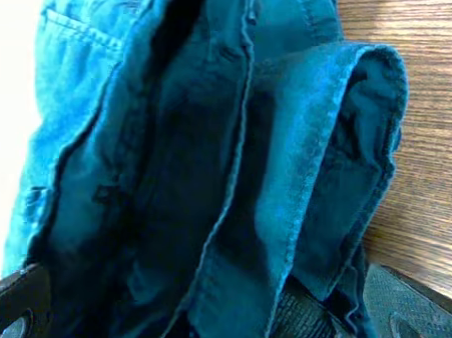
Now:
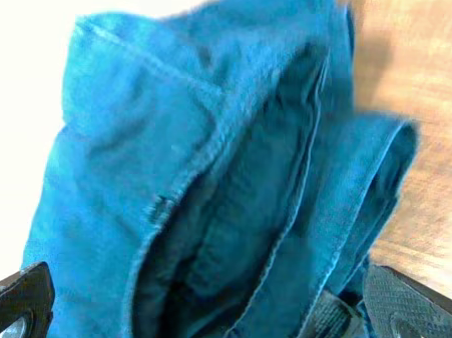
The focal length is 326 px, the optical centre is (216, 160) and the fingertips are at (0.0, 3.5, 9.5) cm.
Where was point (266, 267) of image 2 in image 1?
[196, 268]
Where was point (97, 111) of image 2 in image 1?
[50, 99]
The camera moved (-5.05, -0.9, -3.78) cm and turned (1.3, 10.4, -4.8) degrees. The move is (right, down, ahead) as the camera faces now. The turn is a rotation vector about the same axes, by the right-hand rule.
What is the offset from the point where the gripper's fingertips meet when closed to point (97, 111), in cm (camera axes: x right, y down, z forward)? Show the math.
Same point in image 1: (50, 99)
Lens distortion: small
Corrected for the turn = (50, 99) rotated by (-1.3, -10.4, 4.8) degrees = (-26, 82)
Parallax in x = -26 - 97 = -123 px
Pixels from centre = -26 - 216 = -242 px
Depth = (focal length × move right - pixels from centre × move ahead) / parallax = (326 × (-5.05) - (-242) × (-3.78)) / (-123) = (-1646.3 - 914.76) / (-123) = -2561.06 / (-123) = 20.8 cm
Right of the camera = (x - centre x) × depth / focal length = (97 - 216) × 20.8 / 326 = -7.6 cm
Down from the camera = (y - centre y) × depth / focal length = (111 - 160) × 20.8 / 326 = -3.1 cm
Offset = (right, down, depth) - fingertips = (-7.6, -3.1, 20.8) - (0.0, 3.5, 9.5) = (-7.6, -6.6, 11.3) cm
Between the fingers? no
